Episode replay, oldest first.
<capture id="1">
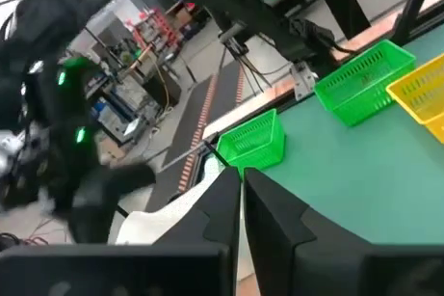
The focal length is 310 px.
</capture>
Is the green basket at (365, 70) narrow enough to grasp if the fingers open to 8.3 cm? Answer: No
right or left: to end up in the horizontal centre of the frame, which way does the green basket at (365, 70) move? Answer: left
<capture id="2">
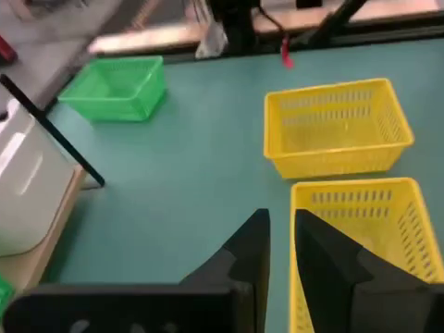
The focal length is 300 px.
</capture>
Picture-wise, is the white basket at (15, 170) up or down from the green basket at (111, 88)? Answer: down
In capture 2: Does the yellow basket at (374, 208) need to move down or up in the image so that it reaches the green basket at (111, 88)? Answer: up
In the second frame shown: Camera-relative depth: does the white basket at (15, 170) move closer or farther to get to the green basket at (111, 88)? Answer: farther
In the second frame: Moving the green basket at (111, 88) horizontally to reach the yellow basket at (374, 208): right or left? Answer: right
